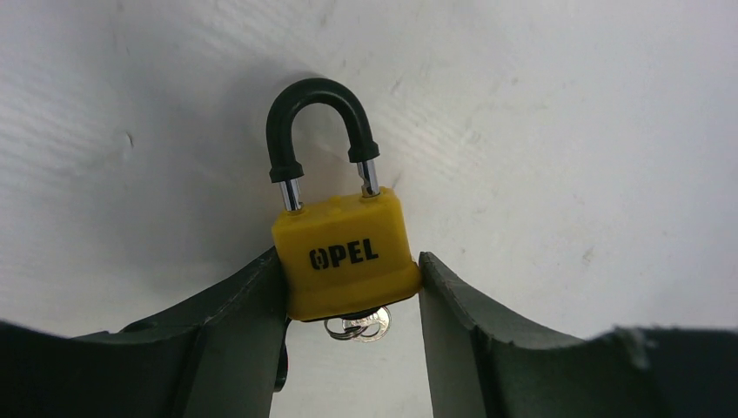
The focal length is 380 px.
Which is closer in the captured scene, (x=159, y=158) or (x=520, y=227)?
(x=159, y=158)

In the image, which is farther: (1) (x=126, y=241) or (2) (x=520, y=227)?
(2) (x=520, y=227)

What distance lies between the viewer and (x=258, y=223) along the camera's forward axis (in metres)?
0.142

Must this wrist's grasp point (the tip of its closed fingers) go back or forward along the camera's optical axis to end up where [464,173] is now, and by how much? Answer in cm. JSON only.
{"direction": "forward", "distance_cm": 2.9}

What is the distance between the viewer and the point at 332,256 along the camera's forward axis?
122 mm

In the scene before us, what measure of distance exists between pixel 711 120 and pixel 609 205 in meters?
0.099

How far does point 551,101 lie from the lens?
0.182m

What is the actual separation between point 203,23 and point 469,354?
10.9 cm

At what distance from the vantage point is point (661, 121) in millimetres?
235

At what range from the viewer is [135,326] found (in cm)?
7.6

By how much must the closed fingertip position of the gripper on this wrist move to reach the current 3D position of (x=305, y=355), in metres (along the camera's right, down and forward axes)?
(-0.026, 0.054, 0.040)

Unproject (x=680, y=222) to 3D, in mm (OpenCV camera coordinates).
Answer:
(271, 8, 322)

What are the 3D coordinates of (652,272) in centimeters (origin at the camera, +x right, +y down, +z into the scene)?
(26.7, 5.5, 34.9)

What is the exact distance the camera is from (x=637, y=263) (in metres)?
0.323

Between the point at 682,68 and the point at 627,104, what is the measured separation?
46mm

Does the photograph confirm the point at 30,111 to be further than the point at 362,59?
No

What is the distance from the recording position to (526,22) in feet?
0.503

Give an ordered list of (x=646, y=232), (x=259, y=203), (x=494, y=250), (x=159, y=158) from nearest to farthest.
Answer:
(x=159, y=158)
(x=259, y=203)
(x=494, y=250)
(x=646, y=232)

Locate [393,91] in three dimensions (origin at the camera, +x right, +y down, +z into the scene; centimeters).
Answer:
(1.0, -4.6, 14.2)

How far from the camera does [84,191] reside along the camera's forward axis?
111mm

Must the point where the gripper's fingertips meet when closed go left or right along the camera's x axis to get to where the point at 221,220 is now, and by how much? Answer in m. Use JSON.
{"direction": "left", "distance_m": 0.047}

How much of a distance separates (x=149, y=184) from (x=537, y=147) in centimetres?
17.5

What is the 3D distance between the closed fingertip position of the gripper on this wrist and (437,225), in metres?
0.056

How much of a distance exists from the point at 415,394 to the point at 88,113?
0.796 feet

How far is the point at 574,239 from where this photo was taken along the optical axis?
25.4cm

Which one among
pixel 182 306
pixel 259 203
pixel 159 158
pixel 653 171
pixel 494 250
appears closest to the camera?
pixel 182 306

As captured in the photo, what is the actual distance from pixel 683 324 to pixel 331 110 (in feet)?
1.903
